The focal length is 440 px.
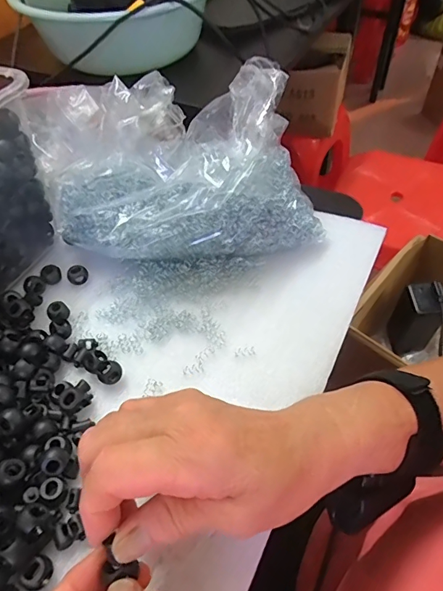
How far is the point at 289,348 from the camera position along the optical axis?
34.3 centimetres

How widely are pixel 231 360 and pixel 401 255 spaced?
0.41m

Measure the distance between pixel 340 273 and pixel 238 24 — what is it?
0.52 meters

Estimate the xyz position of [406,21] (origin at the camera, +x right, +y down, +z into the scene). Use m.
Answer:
(0.938, -1.381, 2.287)

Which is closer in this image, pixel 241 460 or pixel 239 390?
pixel 241 460

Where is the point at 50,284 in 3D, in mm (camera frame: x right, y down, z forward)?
(-152, -9, 396)

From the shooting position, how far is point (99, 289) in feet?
1.28

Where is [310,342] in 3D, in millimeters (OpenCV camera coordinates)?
(72, 38, 348)

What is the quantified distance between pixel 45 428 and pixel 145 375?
0.251 ft

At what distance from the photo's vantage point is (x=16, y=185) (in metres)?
0.37

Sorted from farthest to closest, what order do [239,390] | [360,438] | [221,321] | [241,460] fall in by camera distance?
[221,321] → [239,390] → [360,438] → [241,460]

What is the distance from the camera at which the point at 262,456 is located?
194mm

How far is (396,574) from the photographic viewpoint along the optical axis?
26.4 centimetres

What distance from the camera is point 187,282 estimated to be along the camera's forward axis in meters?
0.38

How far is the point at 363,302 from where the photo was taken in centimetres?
63.7

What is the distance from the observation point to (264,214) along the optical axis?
14.89 inches

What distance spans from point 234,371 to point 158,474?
14.8cm

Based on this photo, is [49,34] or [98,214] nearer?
[98,214]

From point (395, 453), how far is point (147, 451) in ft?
0.48

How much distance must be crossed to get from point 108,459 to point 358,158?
92.0 cm

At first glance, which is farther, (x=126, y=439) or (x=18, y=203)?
(x=18, y=203)

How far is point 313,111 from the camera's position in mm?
995

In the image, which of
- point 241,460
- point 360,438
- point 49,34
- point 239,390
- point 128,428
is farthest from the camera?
point 49,34
